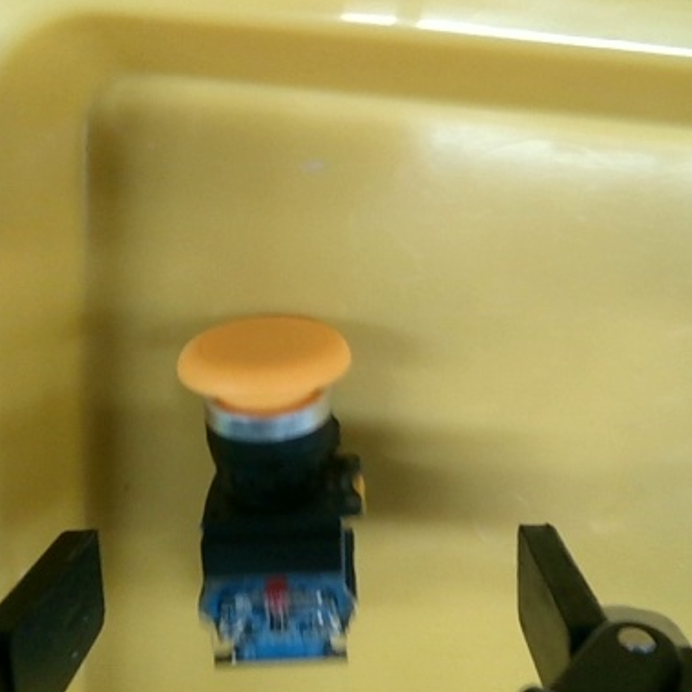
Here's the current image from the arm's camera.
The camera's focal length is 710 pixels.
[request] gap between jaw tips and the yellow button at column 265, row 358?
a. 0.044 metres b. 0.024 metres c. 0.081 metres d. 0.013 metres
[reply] a.
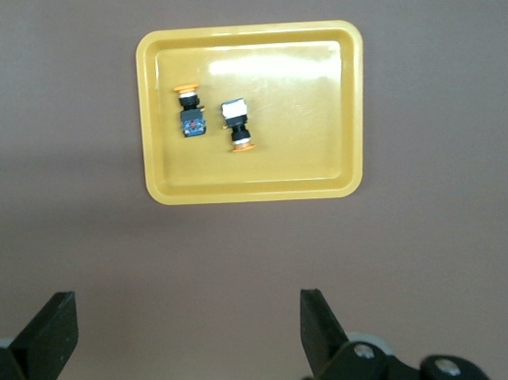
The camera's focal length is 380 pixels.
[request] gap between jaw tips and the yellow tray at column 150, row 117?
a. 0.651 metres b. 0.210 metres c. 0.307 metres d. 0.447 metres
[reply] d.
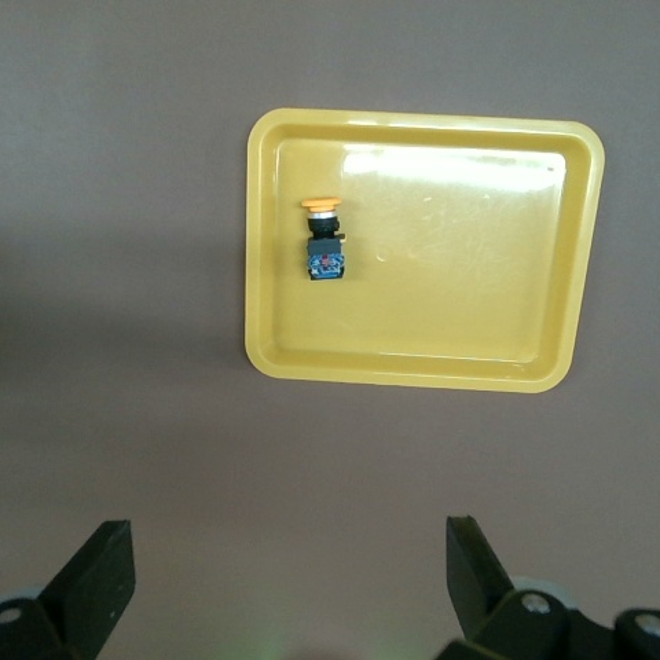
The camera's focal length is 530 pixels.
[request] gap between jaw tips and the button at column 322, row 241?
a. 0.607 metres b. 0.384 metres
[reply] b.
